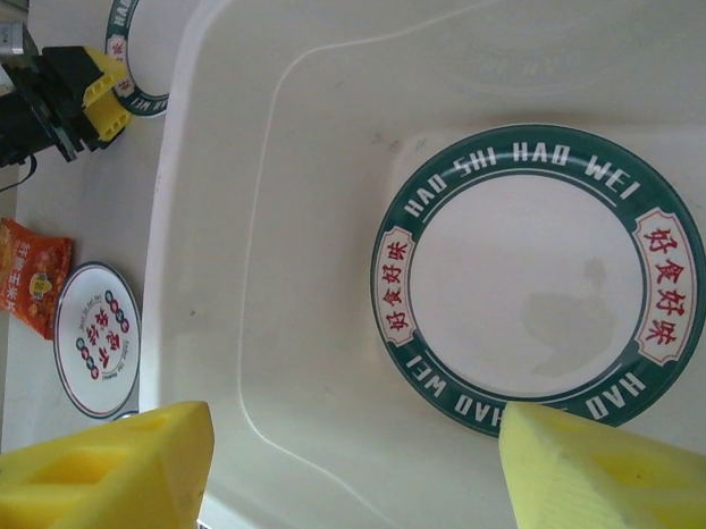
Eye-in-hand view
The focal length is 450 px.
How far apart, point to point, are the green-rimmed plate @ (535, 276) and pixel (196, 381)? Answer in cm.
About 20.1 cm apart.
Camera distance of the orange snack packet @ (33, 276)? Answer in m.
The orange snack packet @ (33, 276) sits about 0.545 m away.
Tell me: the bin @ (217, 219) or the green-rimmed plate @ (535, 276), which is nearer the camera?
It's the bin.
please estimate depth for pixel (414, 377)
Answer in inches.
Looks like 11.3 in.
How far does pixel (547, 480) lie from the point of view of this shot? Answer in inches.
Roughly 2.9 in.
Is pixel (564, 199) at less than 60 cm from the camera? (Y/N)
Y
